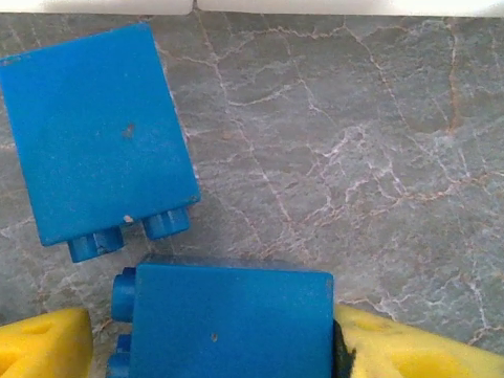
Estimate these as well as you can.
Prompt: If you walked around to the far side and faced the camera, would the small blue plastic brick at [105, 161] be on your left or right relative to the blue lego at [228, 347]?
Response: right

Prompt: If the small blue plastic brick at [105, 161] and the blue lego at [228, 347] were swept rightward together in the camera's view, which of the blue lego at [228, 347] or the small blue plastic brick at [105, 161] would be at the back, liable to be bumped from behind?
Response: the small blue plastic brick

